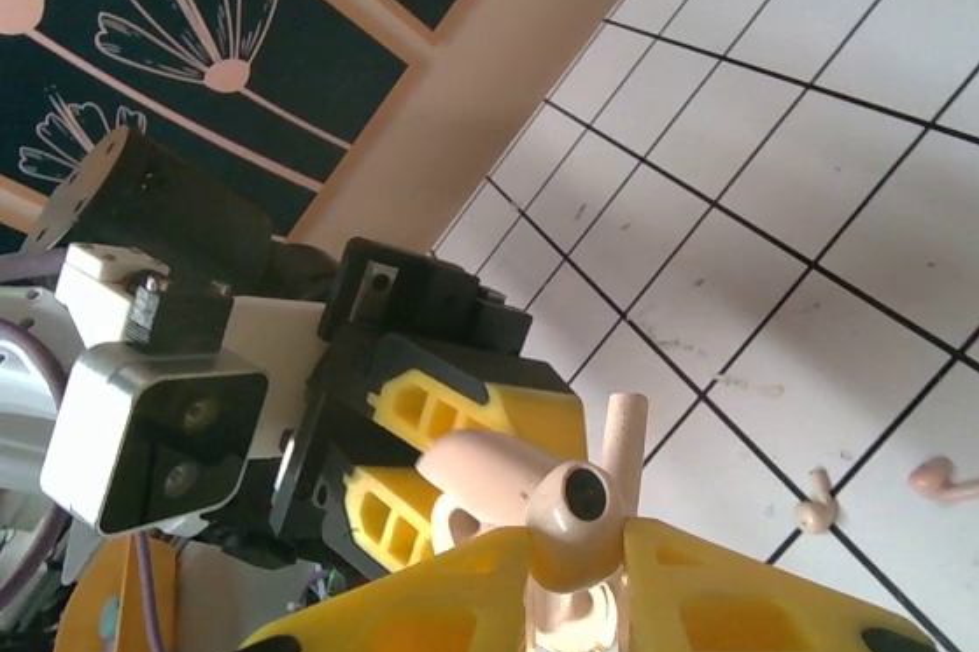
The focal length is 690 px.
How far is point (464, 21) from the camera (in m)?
0.726
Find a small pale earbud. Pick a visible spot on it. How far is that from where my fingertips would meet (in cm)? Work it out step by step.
Where the fingertips would meet: at (575, 560), depth ≈ 9.3 cm
Small pale earbud: at (815, 516), depth ≈ 32.4 cm
Ahead = object depth - fingertip depth = 32.4 - 9.3 = 23.1 cm
Right of the fingertips ≈ 11.8 cm
Down from the fingertips ≈ 6.5 cm
Straight-line distance = sqrt(ahead^2 + right^2 + down^2) = sqrt(23.1^2 + 11.8^2 + 6.5^2) = 26.7 cm
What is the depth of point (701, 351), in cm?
43.1
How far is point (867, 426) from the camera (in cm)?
33.8
